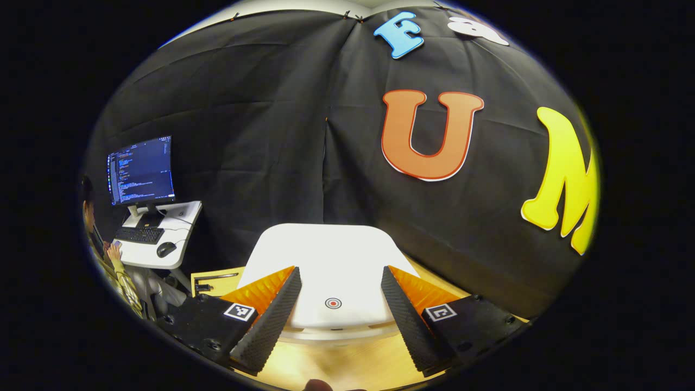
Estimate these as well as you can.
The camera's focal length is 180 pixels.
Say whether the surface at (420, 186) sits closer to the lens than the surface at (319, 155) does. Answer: Yes.
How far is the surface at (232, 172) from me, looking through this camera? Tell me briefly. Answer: The surface at (232, 172) sits about 61.9cm away.
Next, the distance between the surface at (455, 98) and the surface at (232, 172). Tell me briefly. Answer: Estimated: 83.4cm.
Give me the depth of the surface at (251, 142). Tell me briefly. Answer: It's roughly 59.5cm from the lens.
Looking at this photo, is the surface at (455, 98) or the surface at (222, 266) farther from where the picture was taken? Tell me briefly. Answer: The surface at (222, 266) sits farther back.
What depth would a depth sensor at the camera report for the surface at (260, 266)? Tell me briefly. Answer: Maybe 16.7cm.
